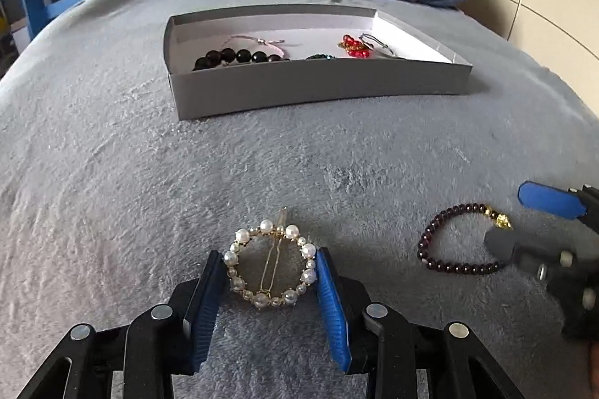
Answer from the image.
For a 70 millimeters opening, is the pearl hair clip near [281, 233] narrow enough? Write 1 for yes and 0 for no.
1

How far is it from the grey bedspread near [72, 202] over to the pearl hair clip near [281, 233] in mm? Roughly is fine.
122 millimeters

